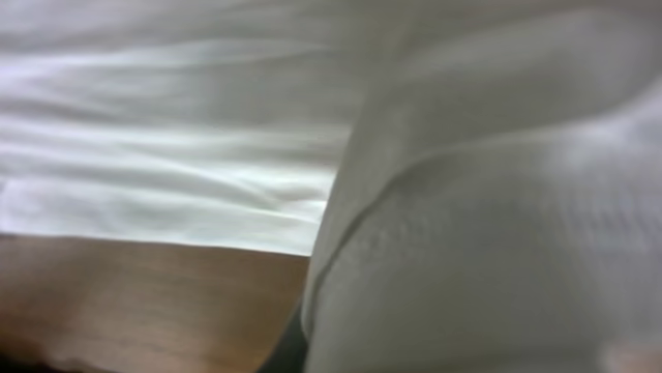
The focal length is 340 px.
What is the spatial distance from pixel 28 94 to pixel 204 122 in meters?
0.112

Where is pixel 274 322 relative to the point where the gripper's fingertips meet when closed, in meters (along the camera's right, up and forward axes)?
(-0.039, -0.067, 0.153)

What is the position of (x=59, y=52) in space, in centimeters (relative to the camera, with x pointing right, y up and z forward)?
(-15.4, 7.6, 19.0)

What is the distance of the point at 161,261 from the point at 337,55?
0.612 feet

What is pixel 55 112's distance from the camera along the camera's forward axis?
0.672 ft

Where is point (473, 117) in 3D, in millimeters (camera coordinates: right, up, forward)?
(64, 30, 148)

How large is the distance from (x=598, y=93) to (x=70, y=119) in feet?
0.918

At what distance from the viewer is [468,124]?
148mm

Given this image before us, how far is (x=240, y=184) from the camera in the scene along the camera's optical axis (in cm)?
20.7

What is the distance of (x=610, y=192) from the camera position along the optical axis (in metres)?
0.142

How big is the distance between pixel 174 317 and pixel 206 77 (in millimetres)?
187

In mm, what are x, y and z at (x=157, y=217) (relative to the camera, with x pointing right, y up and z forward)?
(-115, -21, 225)

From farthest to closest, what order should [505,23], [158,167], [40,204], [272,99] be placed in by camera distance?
[40,204] > [158,167] > [272,99] > [505,23]

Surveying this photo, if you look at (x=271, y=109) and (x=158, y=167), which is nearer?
(x=271, y=109)

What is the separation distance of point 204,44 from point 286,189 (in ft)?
0.300

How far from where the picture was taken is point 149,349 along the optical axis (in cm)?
27.9

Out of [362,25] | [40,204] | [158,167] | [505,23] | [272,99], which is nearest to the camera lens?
[505,23]

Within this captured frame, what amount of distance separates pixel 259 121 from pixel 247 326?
0.518ft

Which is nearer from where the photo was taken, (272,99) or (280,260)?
(272,99)

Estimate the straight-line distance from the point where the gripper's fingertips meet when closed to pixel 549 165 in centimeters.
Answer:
11.3

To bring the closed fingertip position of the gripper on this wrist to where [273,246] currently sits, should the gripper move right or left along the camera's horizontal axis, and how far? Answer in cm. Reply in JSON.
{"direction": "left", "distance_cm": 3.6}

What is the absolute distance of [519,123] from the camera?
5.70 inches

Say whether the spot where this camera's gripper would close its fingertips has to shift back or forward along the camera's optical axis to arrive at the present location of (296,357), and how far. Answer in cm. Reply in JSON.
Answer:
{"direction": "back", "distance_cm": 3.6}

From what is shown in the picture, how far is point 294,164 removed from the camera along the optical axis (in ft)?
0.647

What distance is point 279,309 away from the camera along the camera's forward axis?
0.794 feet

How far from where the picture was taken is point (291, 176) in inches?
7.89
